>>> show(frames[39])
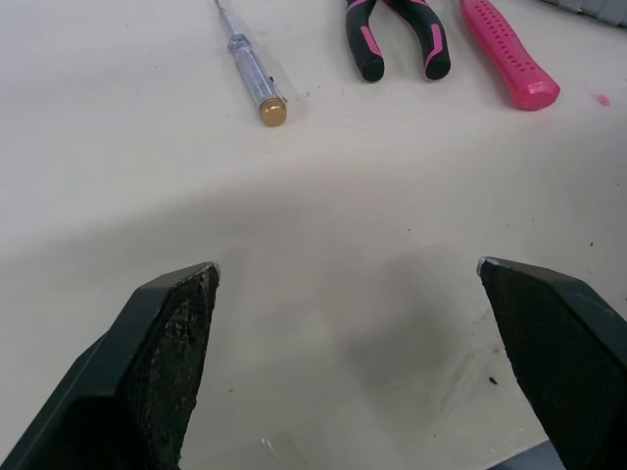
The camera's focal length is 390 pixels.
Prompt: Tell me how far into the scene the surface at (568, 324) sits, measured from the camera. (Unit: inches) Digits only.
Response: 2.7

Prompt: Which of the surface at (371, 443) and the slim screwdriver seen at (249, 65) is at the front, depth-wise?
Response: surface at (371, 443)

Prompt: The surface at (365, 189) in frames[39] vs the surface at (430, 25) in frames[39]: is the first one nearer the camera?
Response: yes

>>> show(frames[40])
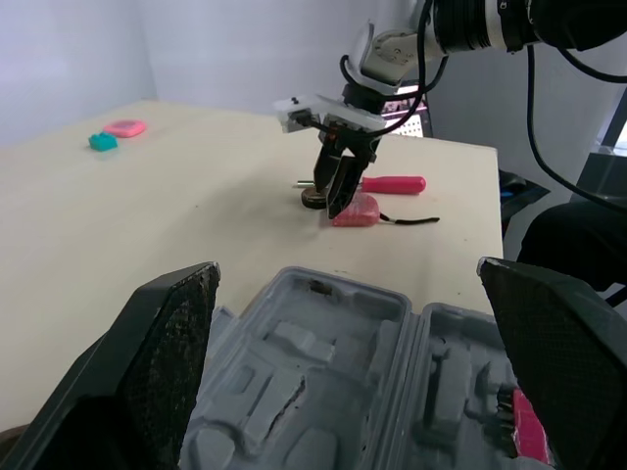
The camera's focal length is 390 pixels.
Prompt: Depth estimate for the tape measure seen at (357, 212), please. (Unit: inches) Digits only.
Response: 17.4

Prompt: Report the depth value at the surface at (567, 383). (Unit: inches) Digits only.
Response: 2.7

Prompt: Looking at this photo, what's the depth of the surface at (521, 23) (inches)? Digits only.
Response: 11.4

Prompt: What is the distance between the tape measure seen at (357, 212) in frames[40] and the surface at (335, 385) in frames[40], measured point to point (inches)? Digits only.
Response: 8.9

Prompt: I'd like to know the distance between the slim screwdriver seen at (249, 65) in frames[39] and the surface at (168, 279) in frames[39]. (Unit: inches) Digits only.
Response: 5.9

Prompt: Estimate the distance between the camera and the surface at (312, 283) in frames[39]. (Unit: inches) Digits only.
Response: 5.5

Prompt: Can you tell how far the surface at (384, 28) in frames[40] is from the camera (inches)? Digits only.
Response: 13.6

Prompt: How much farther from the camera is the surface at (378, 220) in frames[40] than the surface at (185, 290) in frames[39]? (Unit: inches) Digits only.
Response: 15.0

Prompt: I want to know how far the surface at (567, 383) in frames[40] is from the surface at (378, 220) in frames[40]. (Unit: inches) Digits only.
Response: 15.6

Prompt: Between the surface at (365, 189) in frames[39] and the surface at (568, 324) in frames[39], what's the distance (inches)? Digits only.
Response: 4.1

